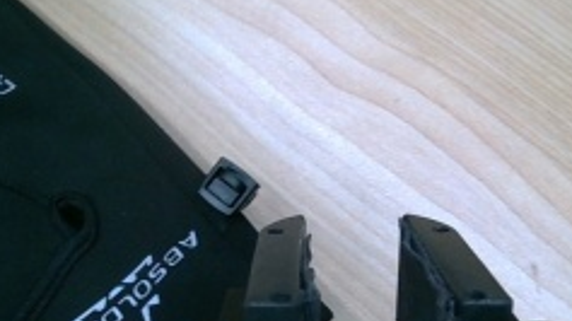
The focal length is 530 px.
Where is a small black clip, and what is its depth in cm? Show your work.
Location: (228, 189)
Edge pixels: (208, 173), (247, 202)
Size in pixels = √((247 − 208)² + (202 − 173)²) = 49 px
True size ≈ 1.4 cm
Depth = focal length × true size / size in pixels = 530 × 1.4 / 49 = 15.1 cm
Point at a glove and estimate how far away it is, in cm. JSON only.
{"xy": [20, 252], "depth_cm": 14.4}
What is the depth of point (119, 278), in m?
0.138
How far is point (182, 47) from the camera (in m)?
0.194
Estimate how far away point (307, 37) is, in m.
0.199
